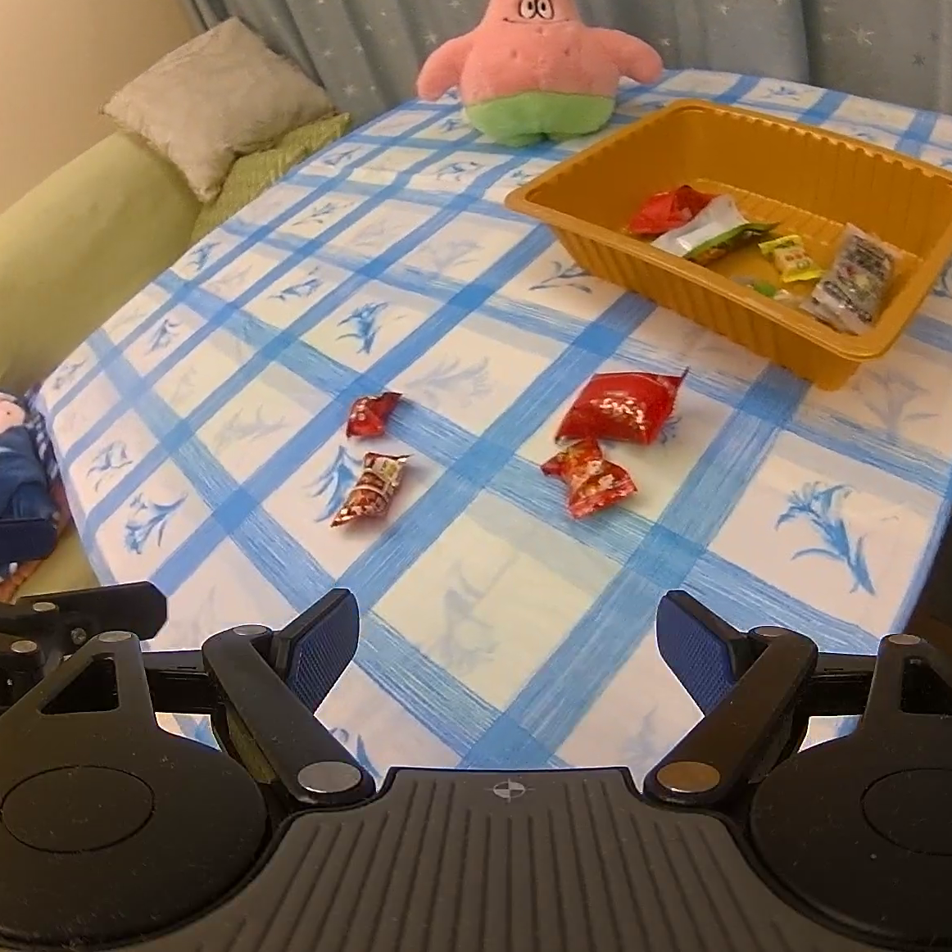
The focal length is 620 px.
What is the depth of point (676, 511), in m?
0.288
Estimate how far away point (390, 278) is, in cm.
49.6
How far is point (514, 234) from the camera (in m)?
0.493
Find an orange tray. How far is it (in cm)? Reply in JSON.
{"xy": [817, 180], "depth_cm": 38.8}
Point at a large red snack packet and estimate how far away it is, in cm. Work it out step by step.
Location: (621, 406)
Edges: (620, 373), (622, 440)
Size in pixels = √((622 - 620)² + (440 - 373)²) = 67 px
Actual size ≈ 3.5 cm
Distance from the camera = focal length · actual size / size in pixels = 620 · 3.5 / 67 = 32.4 cm
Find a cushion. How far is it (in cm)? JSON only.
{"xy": [220, 99], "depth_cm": 115.8}
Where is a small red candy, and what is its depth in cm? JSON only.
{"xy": [370, 414], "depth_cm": 36.6}
